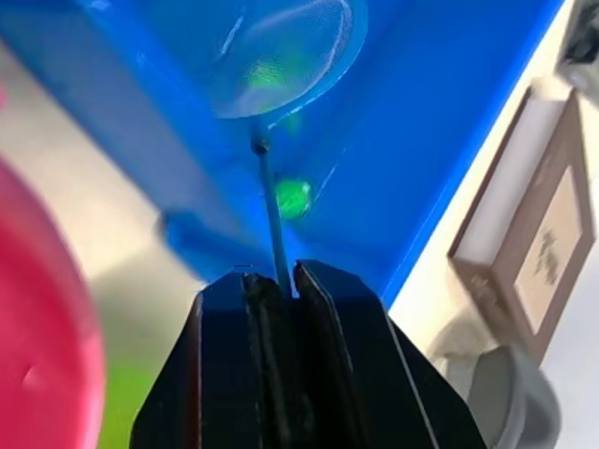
The camera is separated from the point at [516, 245] by 0.477m.
Of the pair the point at [375, 368] and the point at [120, 8], the one farther out is the point at [120, 8].
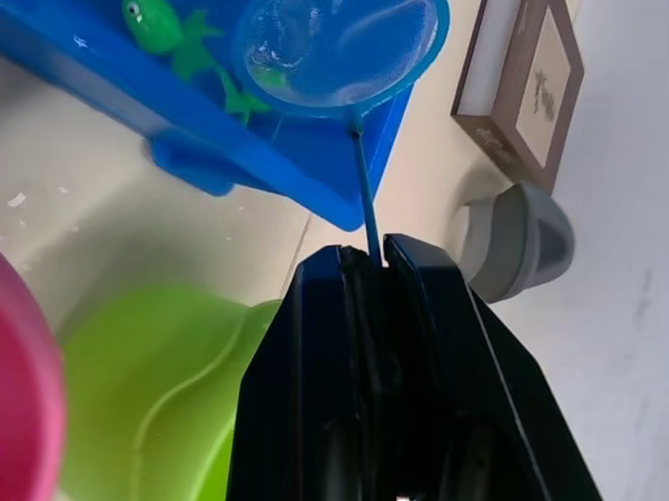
The camera is separated from the point at [12, 487] by 0.115m.
Of the pair the point at [416, 51] and the point at [531, 63], the one farther out is the point at [531, 63].
